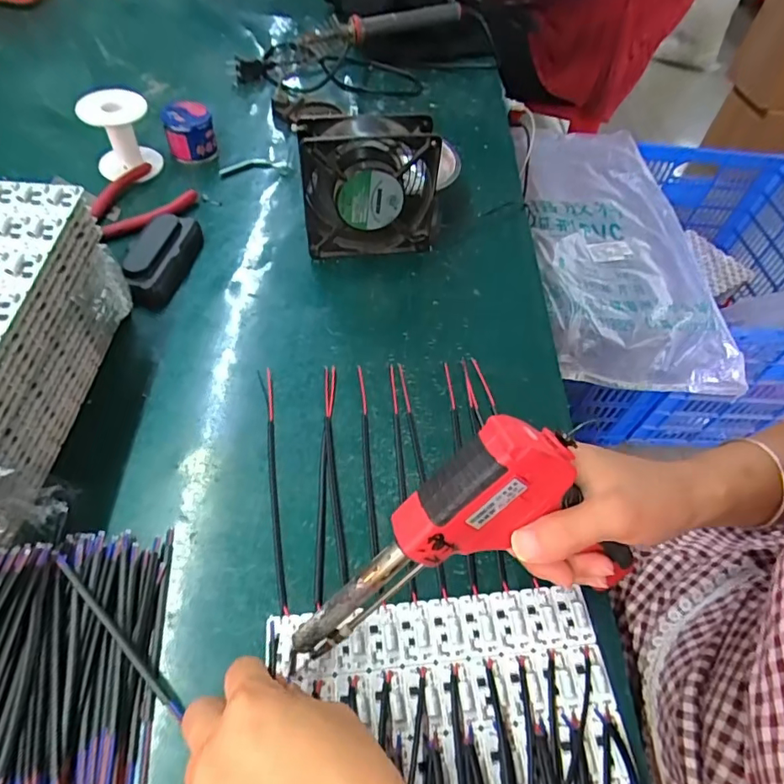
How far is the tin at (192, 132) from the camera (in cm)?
57.9
